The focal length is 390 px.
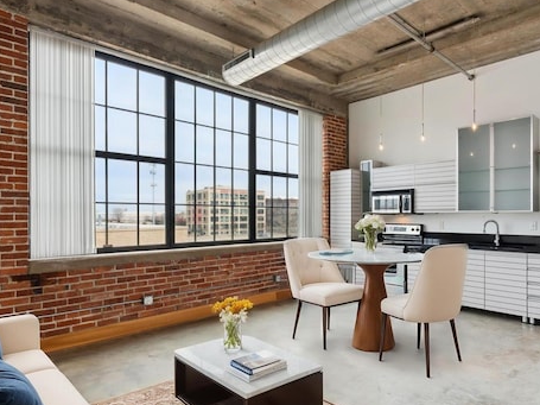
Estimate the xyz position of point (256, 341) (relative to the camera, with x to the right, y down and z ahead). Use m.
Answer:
(-0.09, 0.92, 2.51)

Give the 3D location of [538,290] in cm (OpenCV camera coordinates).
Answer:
(300, 98, 419)

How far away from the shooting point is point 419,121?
5.85m

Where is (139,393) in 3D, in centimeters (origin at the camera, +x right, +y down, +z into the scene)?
(-92, 135, 269)

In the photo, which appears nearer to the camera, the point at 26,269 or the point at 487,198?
the point at 26,269

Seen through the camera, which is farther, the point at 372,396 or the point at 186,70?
the point at 186,70

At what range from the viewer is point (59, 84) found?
3.74 metres

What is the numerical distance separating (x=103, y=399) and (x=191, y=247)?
229 centimetres

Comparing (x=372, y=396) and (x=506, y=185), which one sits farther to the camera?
(x=506, y=185)

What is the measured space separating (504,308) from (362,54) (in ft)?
12.1

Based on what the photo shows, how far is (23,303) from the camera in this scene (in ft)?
11.3

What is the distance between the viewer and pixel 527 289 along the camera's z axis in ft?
14.0

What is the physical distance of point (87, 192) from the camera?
386 cm

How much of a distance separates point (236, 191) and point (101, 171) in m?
1.85

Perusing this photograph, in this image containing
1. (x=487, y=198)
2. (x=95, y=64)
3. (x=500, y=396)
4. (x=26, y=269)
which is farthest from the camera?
(x=487, y=198)

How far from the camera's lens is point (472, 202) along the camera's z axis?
16.3 feet

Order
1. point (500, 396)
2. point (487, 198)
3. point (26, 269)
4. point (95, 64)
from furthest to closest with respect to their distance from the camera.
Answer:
point (487, 198) > point (95, 64) > point (26, 269) > point (500, 396)

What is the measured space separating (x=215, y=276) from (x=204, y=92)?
93.5 inches

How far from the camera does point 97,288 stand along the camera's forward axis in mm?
3881

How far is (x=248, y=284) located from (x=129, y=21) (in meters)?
3.41

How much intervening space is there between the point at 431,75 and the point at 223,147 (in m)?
3.14

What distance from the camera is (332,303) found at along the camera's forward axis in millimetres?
3582

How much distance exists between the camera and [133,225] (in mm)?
4337
